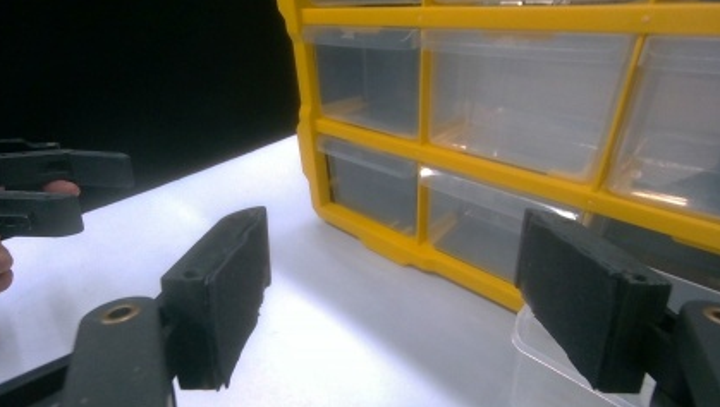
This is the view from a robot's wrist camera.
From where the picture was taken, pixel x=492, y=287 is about 29.0 cm away.
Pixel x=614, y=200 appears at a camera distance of 20.6 cm.
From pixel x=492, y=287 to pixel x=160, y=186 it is 45.2 cm.
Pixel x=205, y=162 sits 56.5 cm from the camera.
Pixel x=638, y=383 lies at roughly 7.1 cm from the camera.
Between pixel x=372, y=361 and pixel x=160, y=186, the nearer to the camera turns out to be pixel x=372, y=361.
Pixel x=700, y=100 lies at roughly 17.1 cm from the camera.
